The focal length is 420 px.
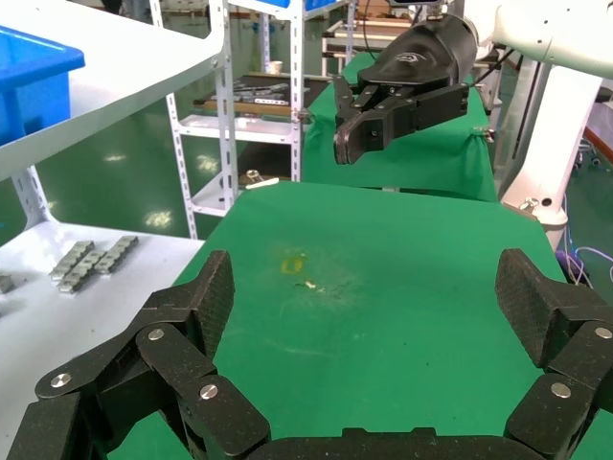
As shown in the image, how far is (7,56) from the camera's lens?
1.340ft

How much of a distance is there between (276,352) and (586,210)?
3.271 meters

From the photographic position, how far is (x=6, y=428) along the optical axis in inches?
23.58

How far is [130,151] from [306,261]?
129.51 inches

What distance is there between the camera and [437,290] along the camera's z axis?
2.060 ft

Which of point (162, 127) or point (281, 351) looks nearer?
point (281, 351)

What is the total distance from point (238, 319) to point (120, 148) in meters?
3.458

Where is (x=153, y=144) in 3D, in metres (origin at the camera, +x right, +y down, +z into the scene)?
(-1.314, -0.742, 3.705)

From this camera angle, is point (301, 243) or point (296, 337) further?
point (301, 243)

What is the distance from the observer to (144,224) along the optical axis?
2.628 m

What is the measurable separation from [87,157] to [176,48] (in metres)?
3.206

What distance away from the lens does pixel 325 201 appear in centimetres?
86.2

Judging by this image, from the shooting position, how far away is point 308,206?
84.7 cm

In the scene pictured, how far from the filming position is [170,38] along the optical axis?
2.197ft

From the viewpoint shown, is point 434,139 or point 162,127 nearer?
point 434,139

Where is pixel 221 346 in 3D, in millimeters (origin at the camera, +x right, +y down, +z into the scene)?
(-107, 149, 540)

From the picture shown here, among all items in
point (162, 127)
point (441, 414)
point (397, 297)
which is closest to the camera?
point (441, 414)

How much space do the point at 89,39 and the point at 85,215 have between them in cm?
235.6

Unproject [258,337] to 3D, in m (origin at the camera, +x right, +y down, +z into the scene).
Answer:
(-0.062, 0.142, 0.551)

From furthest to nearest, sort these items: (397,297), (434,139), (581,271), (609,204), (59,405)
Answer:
(609,204) → (581,271) → (434,139) → (397,297) → (59,405)

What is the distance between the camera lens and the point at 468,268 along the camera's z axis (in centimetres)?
67.4

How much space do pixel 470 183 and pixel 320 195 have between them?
29.55 inches

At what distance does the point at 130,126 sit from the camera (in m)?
4.051
